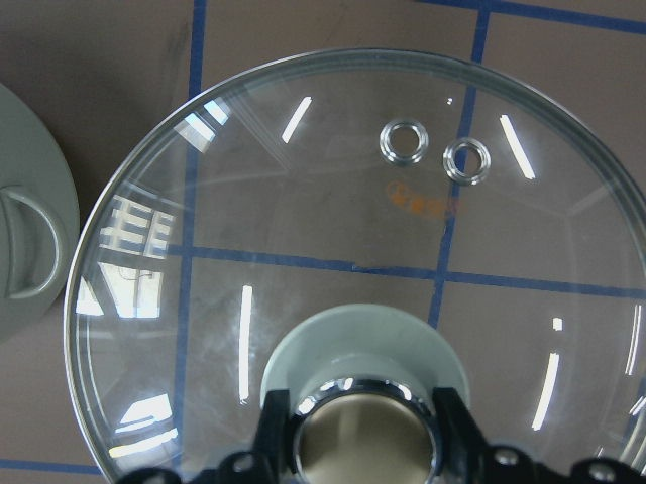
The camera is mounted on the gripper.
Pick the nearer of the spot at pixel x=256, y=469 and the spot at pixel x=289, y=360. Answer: spot at pixel x=256, y=469
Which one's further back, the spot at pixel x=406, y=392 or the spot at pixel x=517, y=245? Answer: spot at pixel x=517, y=245
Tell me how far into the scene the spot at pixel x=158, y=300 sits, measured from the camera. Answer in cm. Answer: 22.9
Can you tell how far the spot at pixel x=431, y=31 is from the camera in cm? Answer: 39.2
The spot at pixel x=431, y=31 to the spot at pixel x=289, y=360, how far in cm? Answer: 33.7
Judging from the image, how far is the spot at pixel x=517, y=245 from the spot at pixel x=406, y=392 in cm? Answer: 34.0
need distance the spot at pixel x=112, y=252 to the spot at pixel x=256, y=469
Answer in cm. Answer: 12.9
